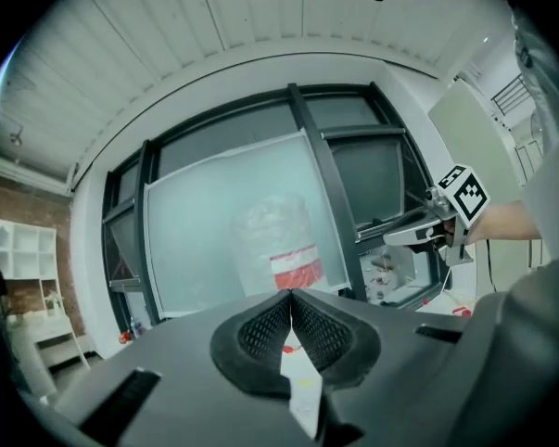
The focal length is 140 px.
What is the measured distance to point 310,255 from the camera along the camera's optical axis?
36.4 centimetres

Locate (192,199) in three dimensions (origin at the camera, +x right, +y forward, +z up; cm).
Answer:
(-71.9, 104.9, 19.4)

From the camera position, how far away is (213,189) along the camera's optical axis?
1038mm

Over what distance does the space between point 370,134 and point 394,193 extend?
0.604 metres

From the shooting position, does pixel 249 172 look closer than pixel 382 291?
Yes

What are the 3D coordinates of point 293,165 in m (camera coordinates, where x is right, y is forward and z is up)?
(0.103, 1.007, 0.440)

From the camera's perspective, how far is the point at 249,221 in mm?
349

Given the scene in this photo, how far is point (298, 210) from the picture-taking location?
0.370 m

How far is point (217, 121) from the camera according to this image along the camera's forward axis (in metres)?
1.213

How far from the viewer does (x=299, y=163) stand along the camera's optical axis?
1005mm

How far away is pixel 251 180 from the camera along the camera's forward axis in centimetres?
101.9

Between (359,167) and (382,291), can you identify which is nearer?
(359,167)

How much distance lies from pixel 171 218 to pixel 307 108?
148.2 cm

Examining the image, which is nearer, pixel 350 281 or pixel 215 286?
pixel 350 281

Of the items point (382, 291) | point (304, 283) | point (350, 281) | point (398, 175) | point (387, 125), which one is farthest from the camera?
point (382, 291)

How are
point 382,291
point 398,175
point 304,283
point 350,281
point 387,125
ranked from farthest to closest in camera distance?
1. point 382,291
2. point 398,175
3. point 387,125
4. point 350,281
5. point 304,283

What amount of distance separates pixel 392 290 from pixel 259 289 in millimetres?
1679

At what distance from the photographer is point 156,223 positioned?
106.4cm

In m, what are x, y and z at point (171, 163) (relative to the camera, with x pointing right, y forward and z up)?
(-1.159, 1.221, 0.633)

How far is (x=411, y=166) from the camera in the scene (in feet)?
3.021

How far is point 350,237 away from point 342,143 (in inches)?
30.33

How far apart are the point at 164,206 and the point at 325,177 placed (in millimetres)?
1376

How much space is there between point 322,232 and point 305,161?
1.796ft
